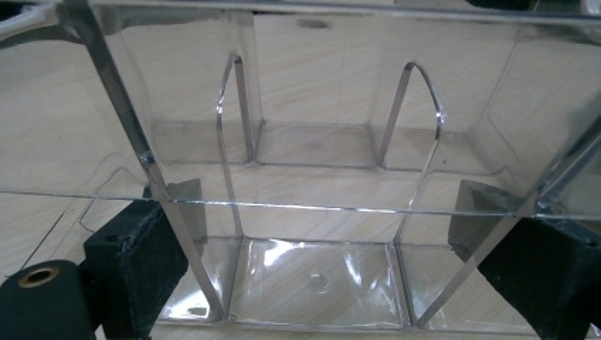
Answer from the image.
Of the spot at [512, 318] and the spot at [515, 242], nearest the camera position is the spot at [515, 242].
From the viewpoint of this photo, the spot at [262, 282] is 14.1 cm away.
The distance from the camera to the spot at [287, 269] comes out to 14.8 cm.
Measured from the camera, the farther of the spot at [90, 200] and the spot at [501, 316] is the spot at [90, 200].
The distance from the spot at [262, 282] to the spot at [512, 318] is 10.7 cm.
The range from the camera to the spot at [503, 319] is 12.8 cm.
